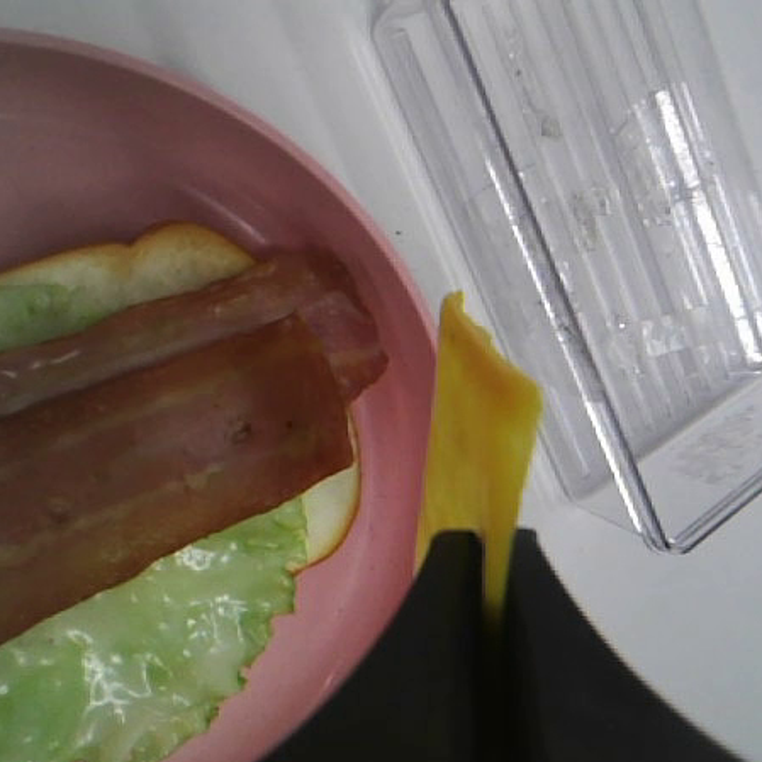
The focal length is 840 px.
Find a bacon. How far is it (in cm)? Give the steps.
Position in the image: (68, 493)
Opposite edges: (71, 393), (154, 558)
Size in pixels = √((154 − 71)² + (558 − 393)²) = 185 px
Physical size ≈ 4.1 cm
Distance = focal length × physical size ÷ size in pixels = 840 × 4.1 ÷ 185 = 18.6 cm
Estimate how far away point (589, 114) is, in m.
0.30
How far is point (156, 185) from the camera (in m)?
0.22
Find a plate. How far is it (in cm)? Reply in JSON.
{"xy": [72, 145], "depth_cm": 20.7}
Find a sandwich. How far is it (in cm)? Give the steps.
Position in the image: (148, 445)
Opposite edges: (162, 228), (162, 757)
Size in pixels = 757 − 228 = 529 px
Physical size ≈ 12.5 cm
Distance = focal length × physical size ÷ size in pixels = 840 × 12.5 ÷ 529 = 19.8 cm
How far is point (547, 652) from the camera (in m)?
0.08
